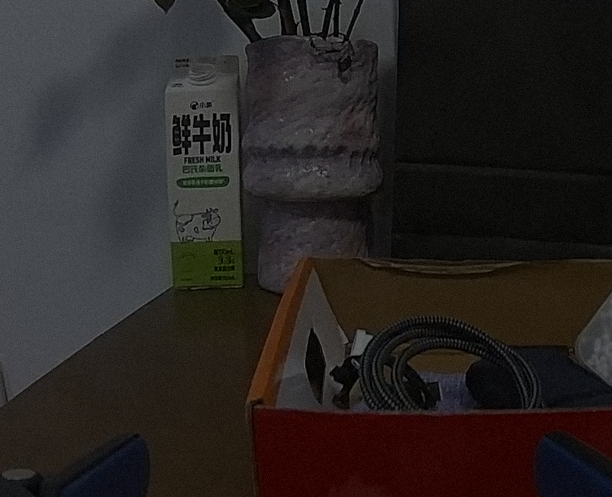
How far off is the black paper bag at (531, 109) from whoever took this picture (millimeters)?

499

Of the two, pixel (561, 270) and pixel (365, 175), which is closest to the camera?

pixel (561, 270)

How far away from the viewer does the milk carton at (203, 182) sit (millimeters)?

589

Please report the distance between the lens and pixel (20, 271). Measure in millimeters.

781

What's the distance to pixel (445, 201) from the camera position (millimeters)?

528

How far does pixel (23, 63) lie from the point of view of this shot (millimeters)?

719

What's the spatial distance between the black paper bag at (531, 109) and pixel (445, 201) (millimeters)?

113

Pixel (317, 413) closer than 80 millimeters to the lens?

No

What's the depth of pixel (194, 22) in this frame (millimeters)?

663

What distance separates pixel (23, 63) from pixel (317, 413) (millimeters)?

716

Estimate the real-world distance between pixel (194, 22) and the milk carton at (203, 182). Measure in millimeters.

213

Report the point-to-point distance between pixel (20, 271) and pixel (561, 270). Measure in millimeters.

690

